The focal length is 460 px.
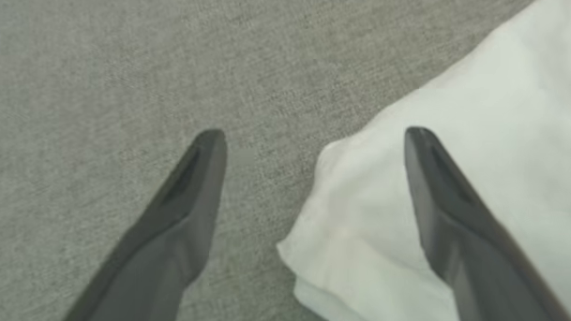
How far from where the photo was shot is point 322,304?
118 mm

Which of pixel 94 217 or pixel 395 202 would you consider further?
pixel 94 217

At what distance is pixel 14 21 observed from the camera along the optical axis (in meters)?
0.178

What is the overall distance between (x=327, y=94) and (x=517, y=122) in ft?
0.169

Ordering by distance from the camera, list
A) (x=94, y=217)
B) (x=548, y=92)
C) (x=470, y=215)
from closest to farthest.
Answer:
(x=470, y=215), (x=548, y=92), (x=94, y=217)

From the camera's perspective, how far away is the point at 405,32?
13.3 cm

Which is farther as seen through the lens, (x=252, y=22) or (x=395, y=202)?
(x=252, y=22)

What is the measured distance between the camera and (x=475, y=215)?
80 millimetres

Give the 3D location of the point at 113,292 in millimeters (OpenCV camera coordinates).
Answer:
(-26, 20, 71)

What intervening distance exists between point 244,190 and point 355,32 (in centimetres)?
5.8

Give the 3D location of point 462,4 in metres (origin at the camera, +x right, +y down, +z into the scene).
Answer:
(0.053, -0.047, 0.131)

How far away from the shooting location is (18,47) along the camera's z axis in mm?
172

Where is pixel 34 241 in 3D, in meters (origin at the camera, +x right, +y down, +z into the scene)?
(-0.077, 0.025, 0.144)

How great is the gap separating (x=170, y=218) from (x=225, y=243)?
4.6cm

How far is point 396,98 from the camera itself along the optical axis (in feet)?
0.419

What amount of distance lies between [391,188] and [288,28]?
2.42 inches

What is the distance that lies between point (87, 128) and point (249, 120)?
0.183 feet

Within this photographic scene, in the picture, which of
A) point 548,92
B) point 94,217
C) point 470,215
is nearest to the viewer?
point 470,215

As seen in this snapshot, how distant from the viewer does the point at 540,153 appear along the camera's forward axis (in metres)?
0.113

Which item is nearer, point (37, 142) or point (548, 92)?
point (548, 92)

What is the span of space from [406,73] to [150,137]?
0.263ft

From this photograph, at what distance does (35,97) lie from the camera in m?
0.161

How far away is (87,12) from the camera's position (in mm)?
168
